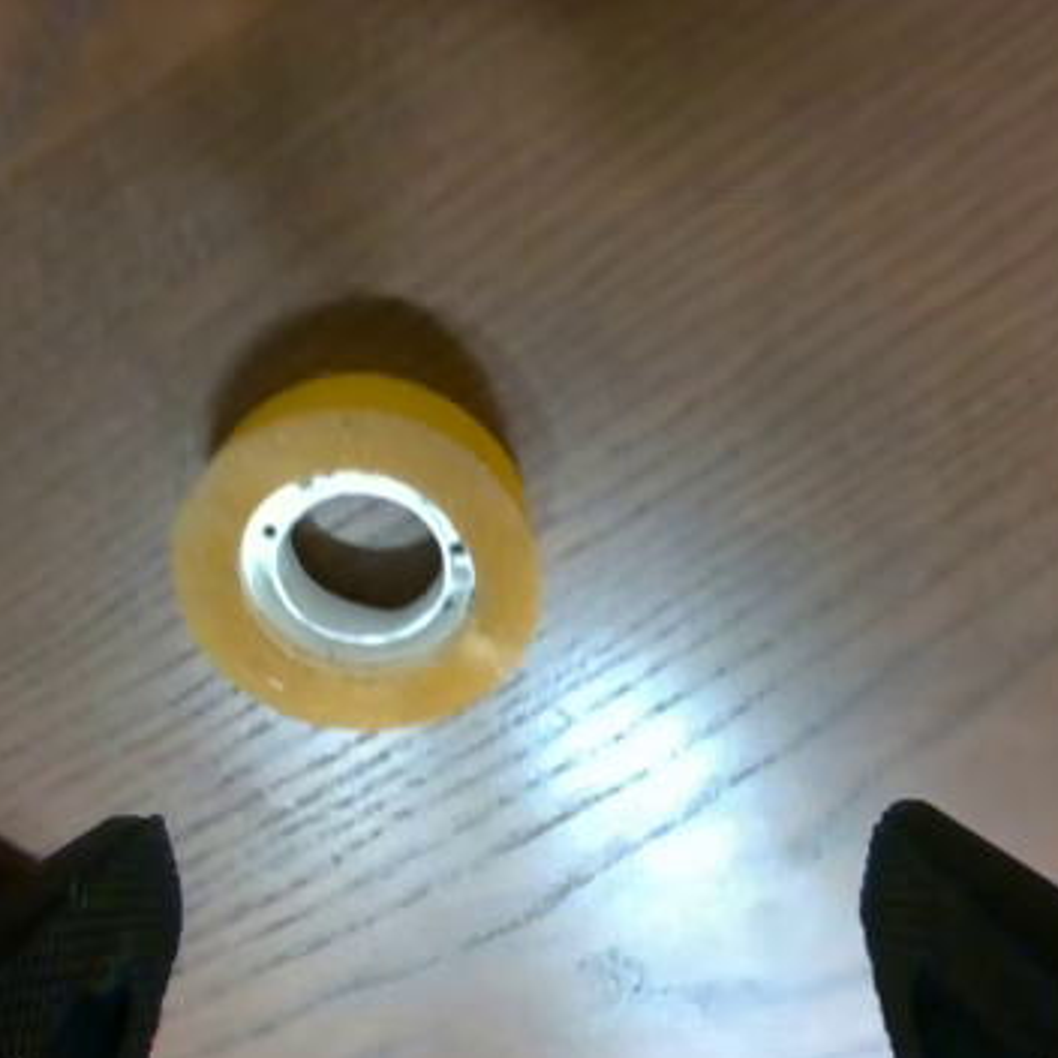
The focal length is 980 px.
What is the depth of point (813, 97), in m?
0.142
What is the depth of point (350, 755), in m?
0.183
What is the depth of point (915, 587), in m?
0.174
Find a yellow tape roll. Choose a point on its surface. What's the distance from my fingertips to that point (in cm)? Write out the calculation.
Where the fingertips would meet: pixel (512, 889), depth ≈ 9.5 cm
Yellow tape roll: pixel (365, 668), depth ≈ 15.7 cm
Ahead = object depth − fingertip depth = 15.7 − 9.5 = 6.2 cm
Right of the fingertips ≈ -2.4 cm
Down from the fingertips ≈ -1.3 cm
Distance = √(ahead² + right² + down²) = √(6.2² + (-2.4)² + (-1.3)²) = 6.8 cm
